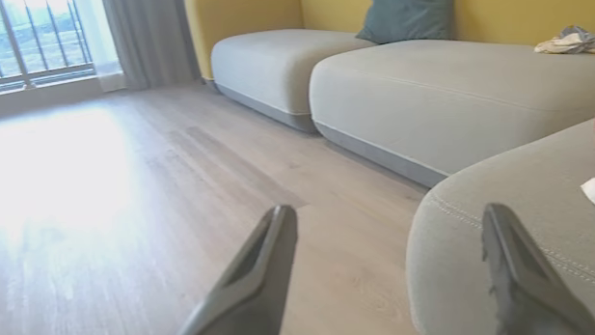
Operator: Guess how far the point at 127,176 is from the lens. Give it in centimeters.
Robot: 189.2 centimeters from the camera.
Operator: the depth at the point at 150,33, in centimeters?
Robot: About 346.8 centimeters from the camera.
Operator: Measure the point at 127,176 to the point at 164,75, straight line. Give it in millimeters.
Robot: That's roughly 1826 millimeters.
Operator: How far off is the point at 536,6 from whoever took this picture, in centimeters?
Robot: The point at 536,6 sits about 140.5 centimeters away.
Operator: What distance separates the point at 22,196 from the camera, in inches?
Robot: Depth: 72.6 inches.
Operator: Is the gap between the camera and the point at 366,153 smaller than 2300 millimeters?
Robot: Yes
